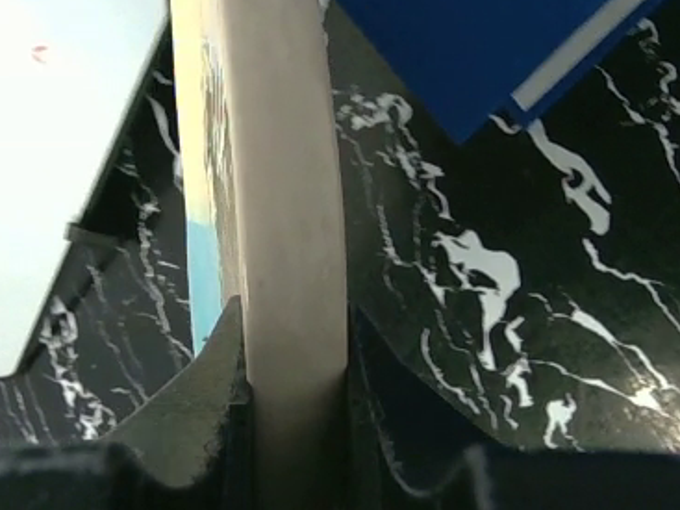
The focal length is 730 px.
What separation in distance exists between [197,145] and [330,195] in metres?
0.161

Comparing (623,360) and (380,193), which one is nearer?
(623,360)

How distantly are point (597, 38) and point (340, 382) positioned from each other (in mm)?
179

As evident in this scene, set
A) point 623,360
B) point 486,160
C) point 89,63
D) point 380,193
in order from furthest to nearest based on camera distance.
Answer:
point 89,63, point 380,193, point 486,160, point 623,360

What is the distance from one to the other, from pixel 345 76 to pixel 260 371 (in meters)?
0.241

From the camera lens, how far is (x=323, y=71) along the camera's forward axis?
0.097 m

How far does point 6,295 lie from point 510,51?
41.4cm

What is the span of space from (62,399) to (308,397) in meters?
0.503

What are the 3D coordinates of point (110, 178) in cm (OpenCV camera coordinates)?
(-14.7, -4.9, 45.7)

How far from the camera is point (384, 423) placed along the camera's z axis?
86 millimetres

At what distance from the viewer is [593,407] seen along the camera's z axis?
27.2cm

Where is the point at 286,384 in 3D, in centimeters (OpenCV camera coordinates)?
(-0.7, 1.7, 9.7)

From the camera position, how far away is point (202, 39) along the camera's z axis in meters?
0.215

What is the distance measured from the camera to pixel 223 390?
0.317 ft

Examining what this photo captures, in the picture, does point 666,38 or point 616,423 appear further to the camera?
point 616,423

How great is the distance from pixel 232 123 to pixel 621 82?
19.3 cm

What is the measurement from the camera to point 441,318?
31.0 centimetres

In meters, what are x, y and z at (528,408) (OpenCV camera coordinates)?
(0.074, 0.060, 0.290)

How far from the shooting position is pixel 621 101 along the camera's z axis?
0.247m

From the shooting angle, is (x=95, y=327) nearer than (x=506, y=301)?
No

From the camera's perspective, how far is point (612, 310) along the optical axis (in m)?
0.262

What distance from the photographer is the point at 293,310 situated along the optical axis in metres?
0.096

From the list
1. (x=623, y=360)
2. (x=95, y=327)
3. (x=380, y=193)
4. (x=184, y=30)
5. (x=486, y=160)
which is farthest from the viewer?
(x=95, y=327)
